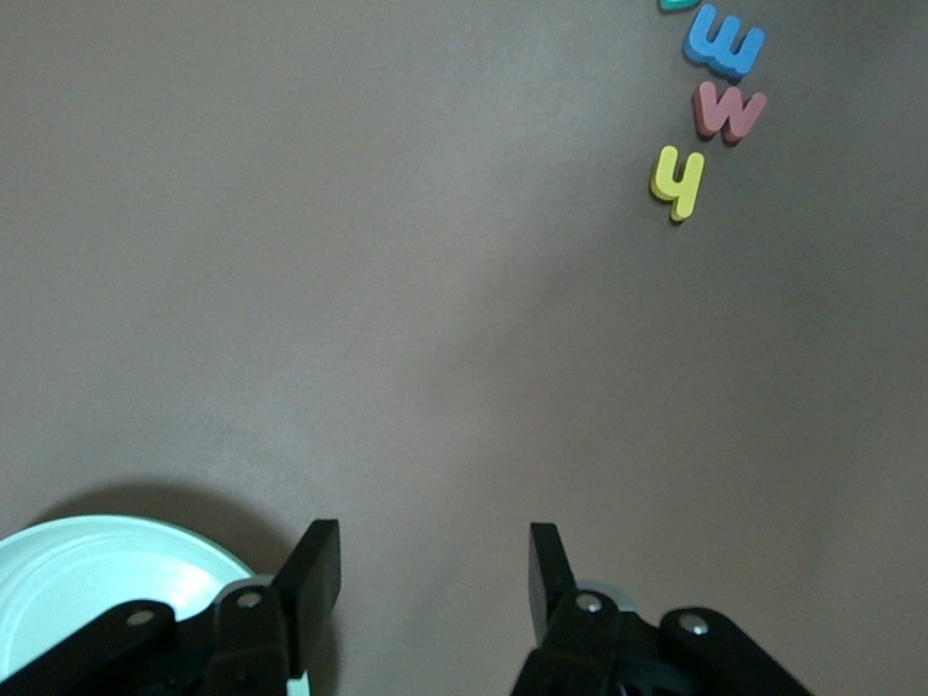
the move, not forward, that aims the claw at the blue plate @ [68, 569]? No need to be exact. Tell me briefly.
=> Go 8 inches left and 2 inches down.
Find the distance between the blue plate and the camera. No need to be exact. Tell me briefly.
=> I'd say 12 inches.
